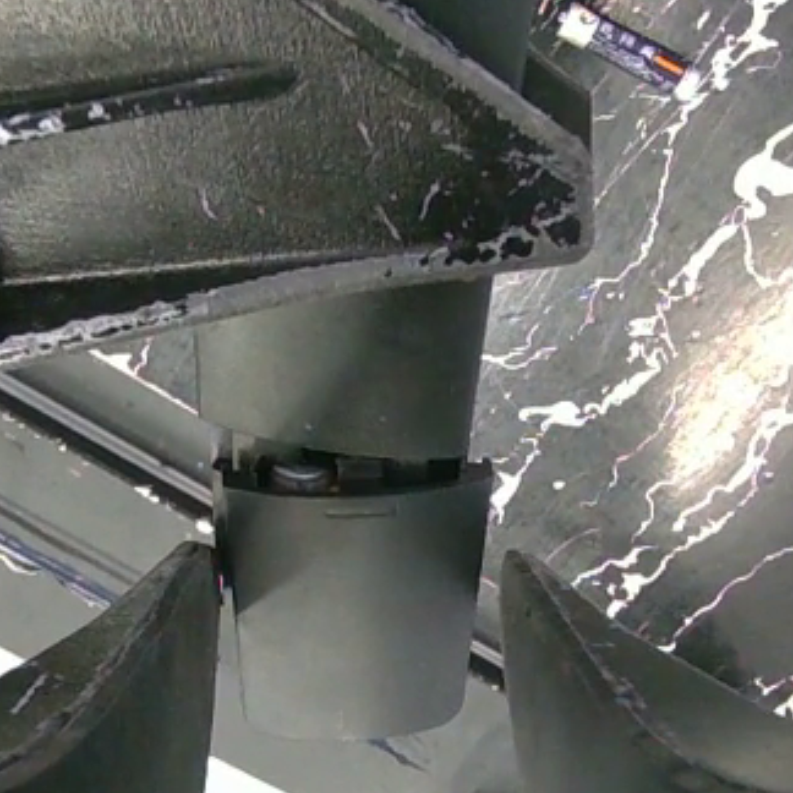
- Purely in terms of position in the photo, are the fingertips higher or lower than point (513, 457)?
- lower
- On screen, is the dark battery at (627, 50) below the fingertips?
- no
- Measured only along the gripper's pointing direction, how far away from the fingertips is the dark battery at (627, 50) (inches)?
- 7.0 in
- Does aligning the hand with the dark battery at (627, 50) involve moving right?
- yes
